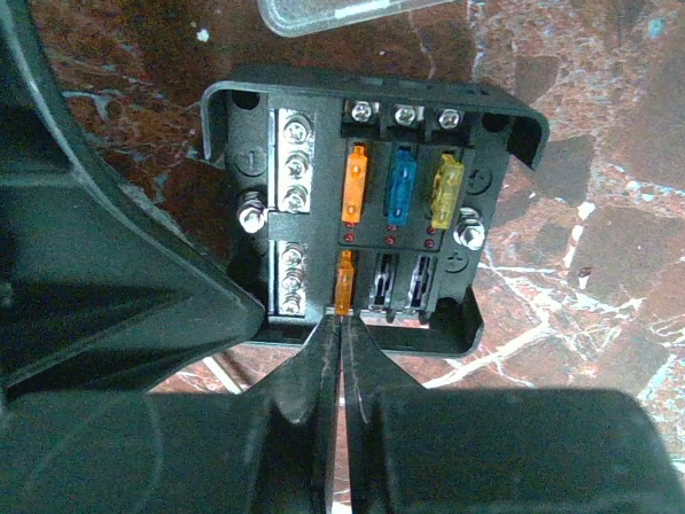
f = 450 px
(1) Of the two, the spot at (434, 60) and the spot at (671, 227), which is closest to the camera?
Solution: the spot at (434, 60)
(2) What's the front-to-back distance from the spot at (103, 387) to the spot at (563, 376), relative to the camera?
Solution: Around 0.095 m, I think.
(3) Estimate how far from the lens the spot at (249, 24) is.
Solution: 0.130 m or so.
